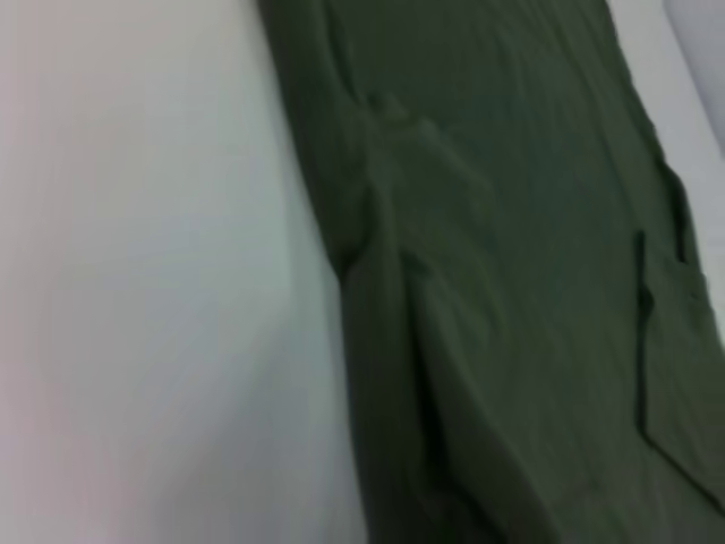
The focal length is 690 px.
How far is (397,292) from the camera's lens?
9.18 inches

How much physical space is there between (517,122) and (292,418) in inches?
10.82

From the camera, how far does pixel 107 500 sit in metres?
0.158

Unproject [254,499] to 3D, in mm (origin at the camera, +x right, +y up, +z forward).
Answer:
(-27, -60, 185)

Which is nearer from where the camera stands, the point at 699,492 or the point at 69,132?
the point at 69,132

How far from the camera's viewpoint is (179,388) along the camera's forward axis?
18.2cm

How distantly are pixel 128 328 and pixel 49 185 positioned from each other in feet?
0.136

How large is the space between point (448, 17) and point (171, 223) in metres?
0.261

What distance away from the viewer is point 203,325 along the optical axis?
0.194 m

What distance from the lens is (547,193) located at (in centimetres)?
40.6

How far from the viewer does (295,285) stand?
227 mm

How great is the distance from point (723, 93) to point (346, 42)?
783mm

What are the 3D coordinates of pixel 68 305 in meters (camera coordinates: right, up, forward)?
(-0.069, -0.007, 0.169)

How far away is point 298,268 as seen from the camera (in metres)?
0.231

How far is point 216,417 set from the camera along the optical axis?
18.6cm

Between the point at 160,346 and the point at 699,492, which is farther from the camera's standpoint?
the point at 699,492

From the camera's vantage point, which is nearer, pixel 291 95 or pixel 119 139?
pixel 119 139

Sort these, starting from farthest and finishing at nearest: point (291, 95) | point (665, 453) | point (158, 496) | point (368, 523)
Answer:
1. point (665, 453)
2. point (291, 95)
3. point (368, 523)
4. point (158, 496)

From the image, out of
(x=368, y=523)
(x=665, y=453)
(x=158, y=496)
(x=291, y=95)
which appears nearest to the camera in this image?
(x=158, y=496)

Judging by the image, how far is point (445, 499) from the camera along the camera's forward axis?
230 mm

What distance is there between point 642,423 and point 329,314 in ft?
0.743

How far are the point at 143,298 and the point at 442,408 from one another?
4.16 inches

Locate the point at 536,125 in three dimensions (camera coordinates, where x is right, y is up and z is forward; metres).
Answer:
(0.114, 0.095, 0.437)
